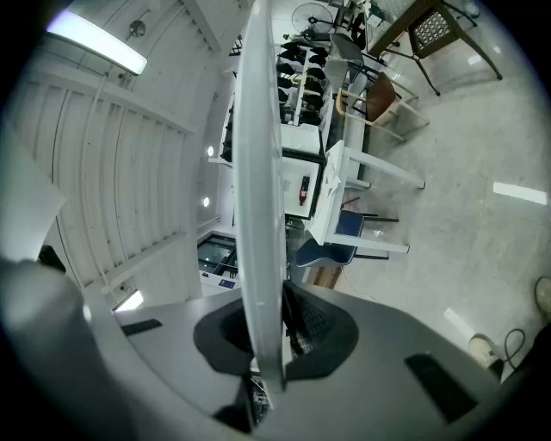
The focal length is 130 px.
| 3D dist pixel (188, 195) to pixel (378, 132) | 10.1 feet |
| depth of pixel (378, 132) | 3.8 feet |
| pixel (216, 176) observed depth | 15.9 feet |
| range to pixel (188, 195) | 6.9 feet |
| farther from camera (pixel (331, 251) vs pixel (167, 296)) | pixel (167, 296) |
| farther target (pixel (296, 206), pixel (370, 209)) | pixel (370, 209) |
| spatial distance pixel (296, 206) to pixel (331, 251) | 1.6 feet |
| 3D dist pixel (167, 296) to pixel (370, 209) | 11.3 feet |
